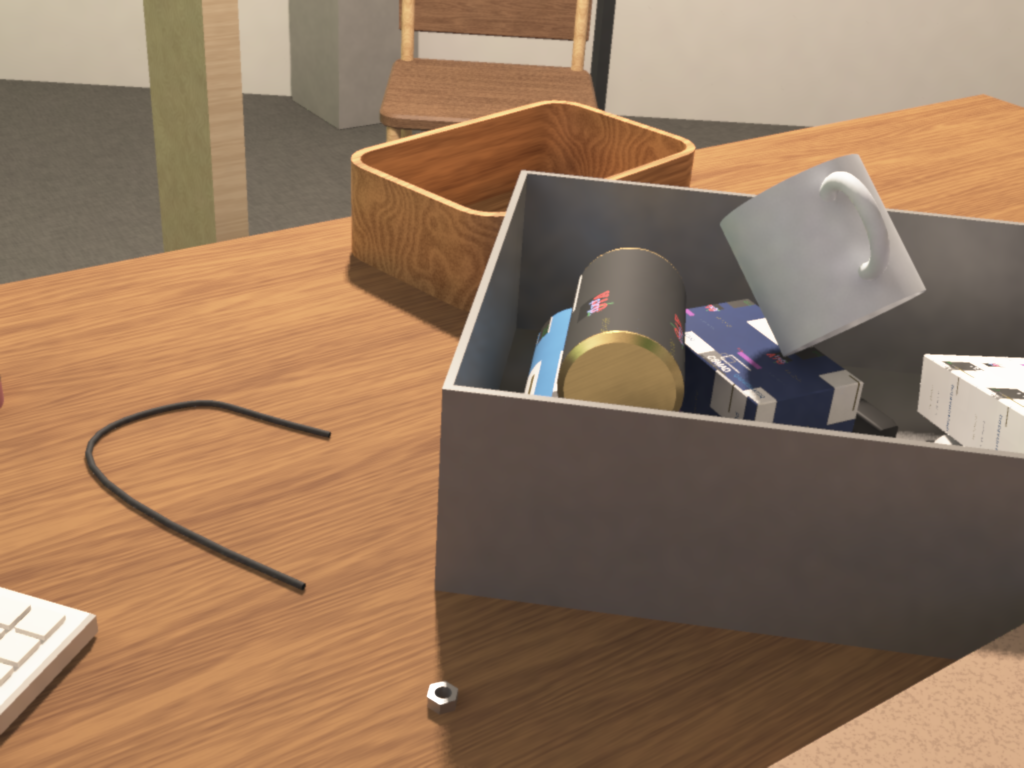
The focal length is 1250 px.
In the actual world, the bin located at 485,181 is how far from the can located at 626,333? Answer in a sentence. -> Measured in 3D, the distance from the bin located at 485,181 to the can located at 626,333 is 496 mm.
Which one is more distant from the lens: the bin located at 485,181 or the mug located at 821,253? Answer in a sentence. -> Of the pair the bin located at 485,181 and the mug located at 821,253, the one farther out is the bin.
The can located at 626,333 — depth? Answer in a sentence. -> Looking through the camera, the can located at 626,333 is about 632 mm away.
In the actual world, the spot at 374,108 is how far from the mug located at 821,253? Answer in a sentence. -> Measured in 3D, the distance from the spot at 374,108 to the mug located at 821,253 is 3235 mm.
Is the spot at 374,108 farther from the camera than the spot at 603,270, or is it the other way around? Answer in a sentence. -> Of the spot at 374,108 and the spot at 603,270, the one with the larger depth is the spot at 374,108.
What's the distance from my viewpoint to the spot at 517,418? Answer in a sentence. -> The depth at the spot at 517,418 is 585 mm.
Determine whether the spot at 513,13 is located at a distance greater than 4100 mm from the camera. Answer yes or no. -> no
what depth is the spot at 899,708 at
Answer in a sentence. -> The depth of the spot at 899,708 is 507 mm.
